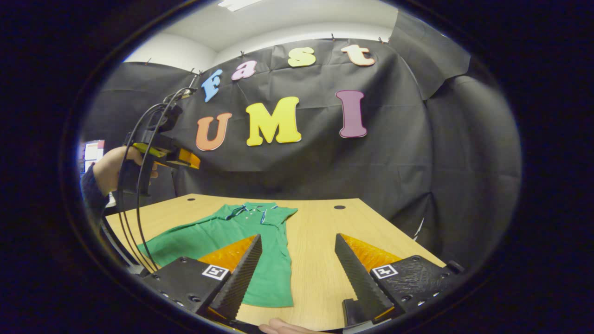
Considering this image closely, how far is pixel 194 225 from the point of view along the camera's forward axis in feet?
1.344

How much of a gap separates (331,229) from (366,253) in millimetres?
368

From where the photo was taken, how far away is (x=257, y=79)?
83.5 cm

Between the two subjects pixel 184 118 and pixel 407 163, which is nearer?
pixel 407 163

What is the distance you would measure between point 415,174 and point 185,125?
5.464 feet

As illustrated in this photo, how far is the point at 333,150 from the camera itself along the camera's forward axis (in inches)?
29.95

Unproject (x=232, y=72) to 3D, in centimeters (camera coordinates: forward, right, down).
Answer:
(88.5, -55.4, -94.1)

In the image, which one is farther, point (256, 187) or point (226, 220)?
point (256, 187)

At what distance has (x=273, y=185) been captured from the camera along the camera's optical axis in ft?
2.822

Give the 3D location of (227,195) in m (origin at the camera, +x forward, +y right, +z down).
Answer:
(0.903, -0.476, 0.182)

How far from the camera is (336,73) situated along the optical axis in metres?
0.709

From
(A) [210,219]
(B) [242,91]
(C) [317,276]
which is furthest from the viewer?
(B) [242,91]

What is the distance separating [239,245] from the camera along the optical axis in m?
0.112

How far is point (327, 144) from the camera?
760mm

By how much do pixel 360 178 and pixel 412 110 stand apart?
1.876 feet

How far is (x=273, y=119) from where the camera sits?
2.663 feet

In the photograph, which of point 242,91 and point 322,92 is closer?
point 322,92

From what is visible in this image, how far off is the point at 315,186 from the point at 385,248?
22.37 inches

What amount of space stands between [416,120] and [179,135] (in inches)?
66.27

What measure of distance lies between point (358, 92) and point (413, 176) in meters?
0.599

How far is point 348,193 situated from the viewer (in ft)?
2.590

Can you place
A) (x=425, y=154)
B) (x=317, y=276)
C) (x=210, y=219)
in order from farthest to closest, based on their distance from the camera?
(x=425, y=154)
(x=210, y=219)
(x=317, y=276)

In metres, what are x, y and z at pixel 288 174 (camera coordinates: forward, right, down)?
(0.833, -0.056, 0.020)
